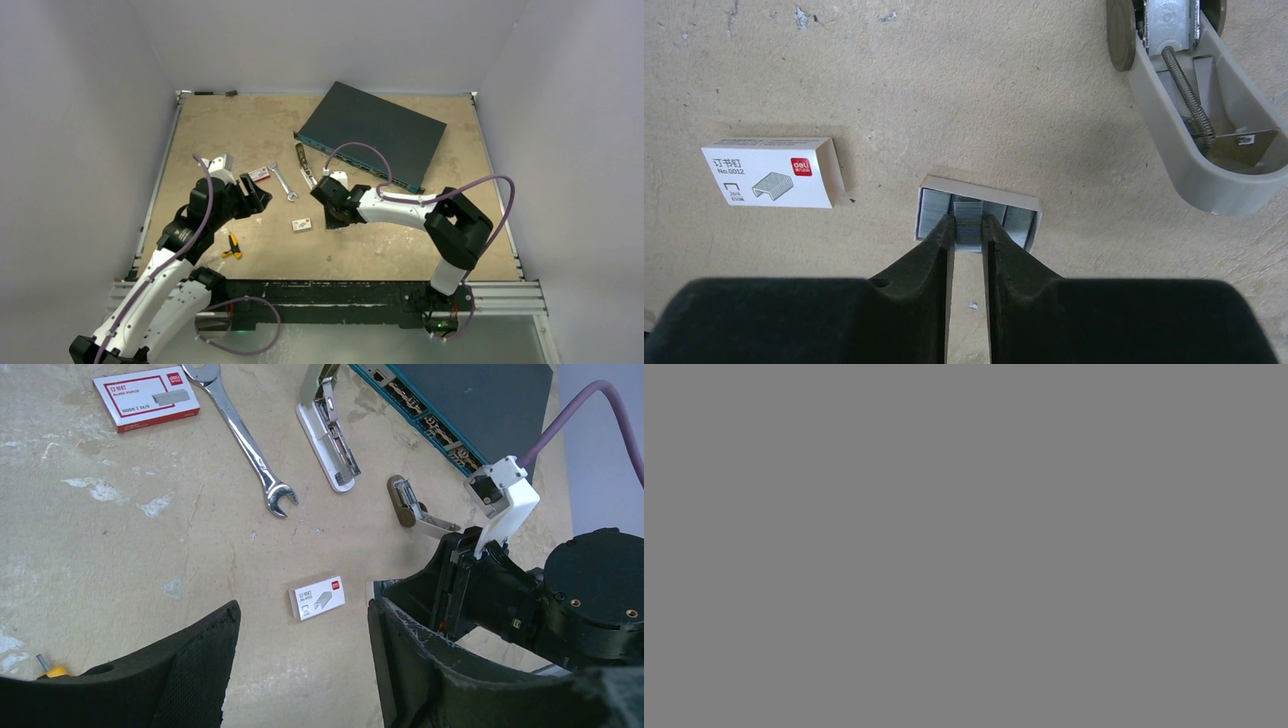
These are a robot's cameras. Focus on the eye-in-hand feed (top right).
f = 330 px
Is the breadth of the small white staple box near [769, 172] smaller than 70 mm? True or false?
true

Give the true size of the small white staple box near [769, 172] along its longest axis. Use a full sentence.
In the real world, the longest dimension of the small white staple box near [769, 172] is about 57 mm.

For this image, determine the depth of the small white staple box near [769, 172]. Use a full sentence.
The small white staple box near [769, 172] is at a depth of 145 mm.

